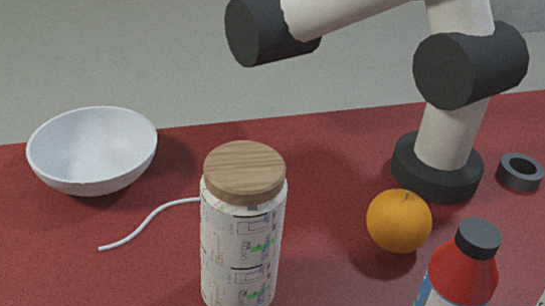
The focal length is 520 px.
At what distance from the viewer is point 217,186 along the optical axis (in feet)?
1.21

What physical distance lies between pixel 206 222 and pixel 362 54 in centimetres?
190.9

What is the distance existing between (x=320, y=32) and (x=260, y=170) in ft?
0.76

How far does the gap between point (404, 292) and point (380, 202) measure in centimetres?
8.5

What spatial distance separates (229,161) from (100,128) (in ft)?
0.93

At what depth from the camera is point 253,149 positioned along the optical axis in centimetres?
40.0

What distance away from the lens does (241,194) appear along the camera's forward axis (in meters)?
0.36

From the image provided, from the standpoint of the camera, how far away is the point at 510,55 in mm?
500

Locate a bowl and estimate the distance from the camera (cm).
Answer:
(93, 149), 60.7 cm

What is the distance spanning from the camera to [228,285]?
424 mm

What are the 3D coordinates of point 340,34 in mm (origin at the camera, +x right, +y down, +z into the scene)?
(309, -540, 2331)

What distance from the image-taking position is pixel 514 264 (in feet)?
1.73

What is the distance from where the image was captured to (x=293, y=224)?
1.797 feet

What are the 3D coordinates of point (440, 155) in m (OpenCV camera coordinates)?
(0.184, 0.002, 0.568)

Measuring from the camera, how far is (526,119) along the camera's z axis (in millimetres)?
735

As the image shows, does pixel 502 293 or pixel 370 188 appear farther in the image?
pixel 370 188

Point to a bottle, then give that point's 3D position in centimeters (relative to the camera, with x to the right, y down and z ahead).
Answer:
(455, 291), at (13.3, 10.1, 38.7)
